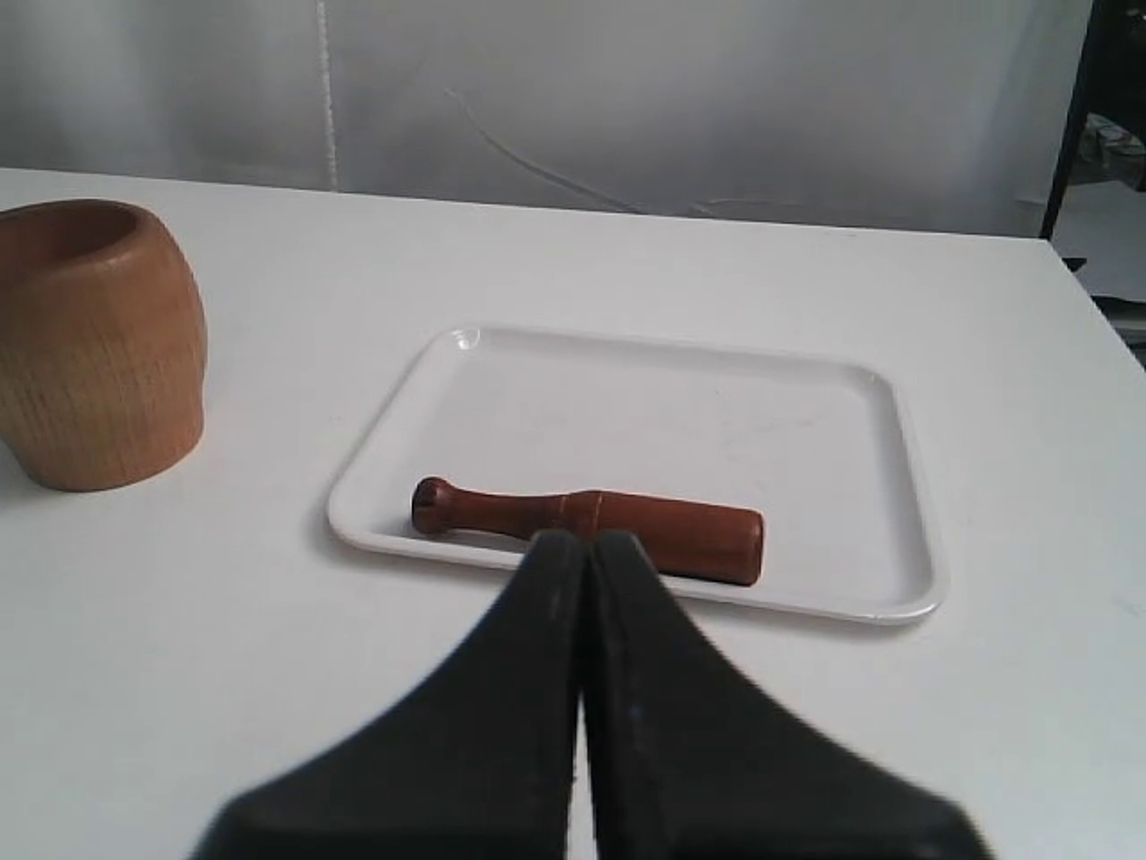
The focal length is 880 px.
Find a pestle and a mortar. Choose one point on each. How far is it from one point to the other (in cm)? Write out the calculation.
Pestle: pixel (627, 516), depth ≈ 36.2 cm
Mortar: pixel (99, 341), depth ≈ 36.7 cm
Gap in the image plane ≈ 22.9 cm
Depth gap = 36.7 − 36.2 = 0.5 cm
Straight-line distance = √(gap in the image plane² + depth gap²) = √(22.9² + 0.5²) = 22.9 cm
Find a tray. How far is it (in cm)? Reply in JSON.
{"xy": [717, 404], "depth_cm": 48.9}
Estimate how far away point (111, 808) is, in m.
0.28
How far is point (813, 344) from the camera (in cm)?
55.1
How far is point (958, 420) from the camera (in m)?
0.48
